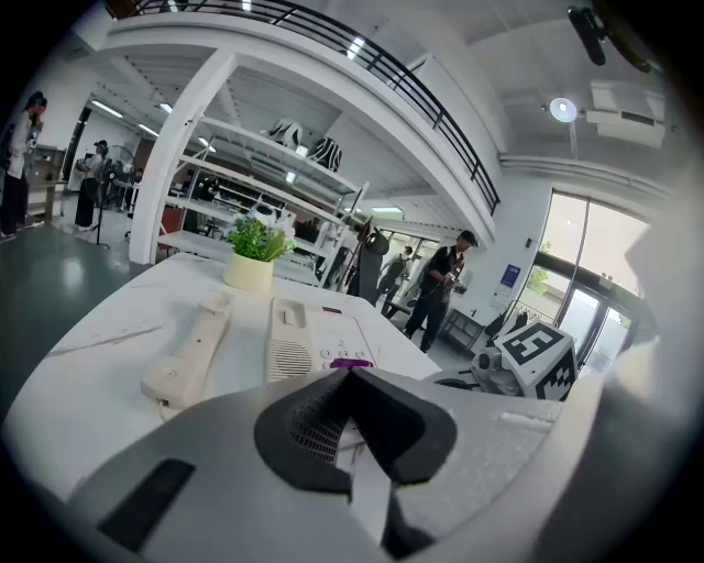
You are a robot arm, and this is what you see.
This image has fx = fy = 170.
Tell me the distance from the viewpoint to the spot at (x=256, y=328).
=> 0.27 m.
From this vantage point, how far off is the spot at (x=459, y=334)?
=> 3.31 m.
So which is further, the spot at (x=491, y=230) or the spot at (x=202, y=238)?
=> The spot at (x=491, y=230).
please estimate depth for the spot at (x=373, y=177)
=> 3.26 m.
